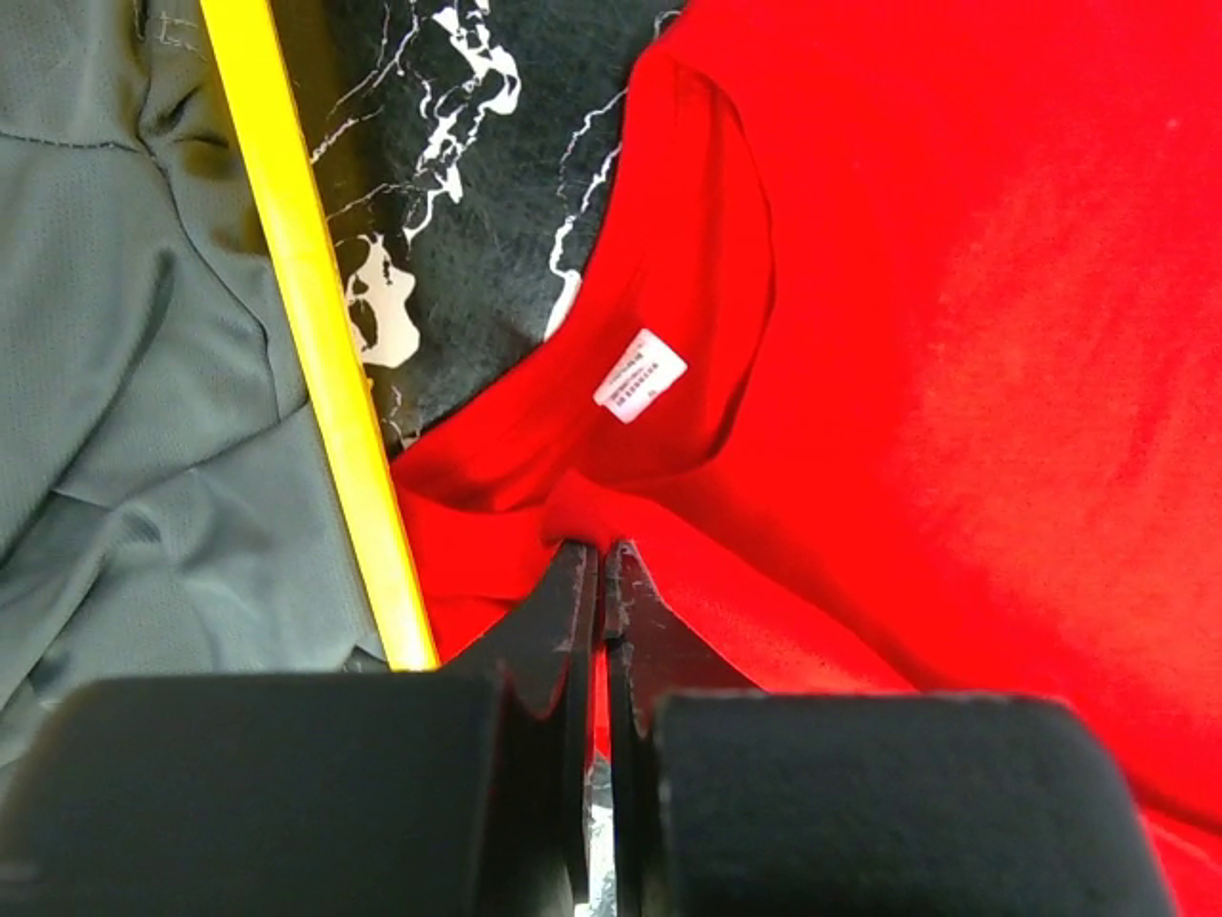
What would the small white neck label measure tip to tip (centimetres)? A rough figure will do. 3
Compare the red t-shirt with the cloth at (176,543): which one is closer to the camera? cloth
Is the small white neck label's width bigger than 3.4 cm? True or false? False.
